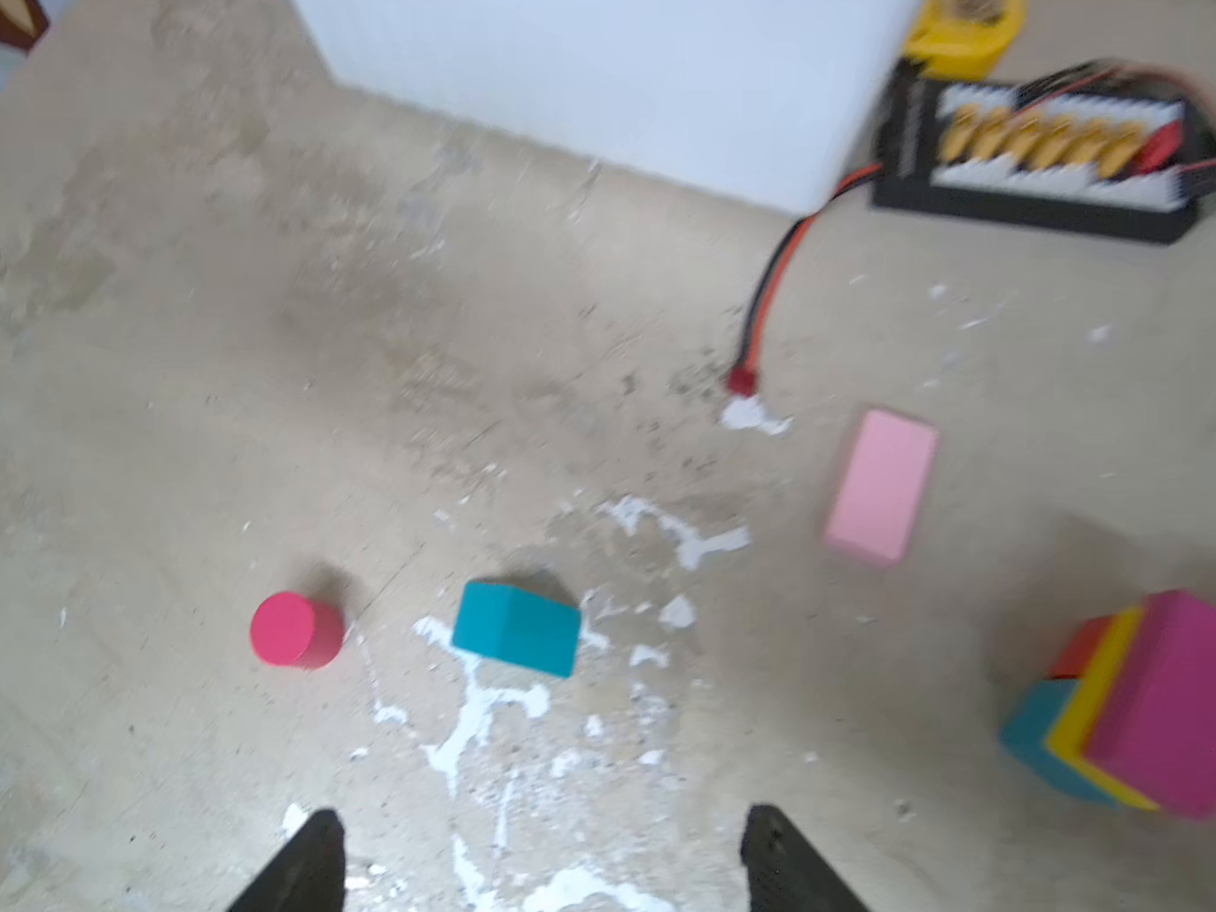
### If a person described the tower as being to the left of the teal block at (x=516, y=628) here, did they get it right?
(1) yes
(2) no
2

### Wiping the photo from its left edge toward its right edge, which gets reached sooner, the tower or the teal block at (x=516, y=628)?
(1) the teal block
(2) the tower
1

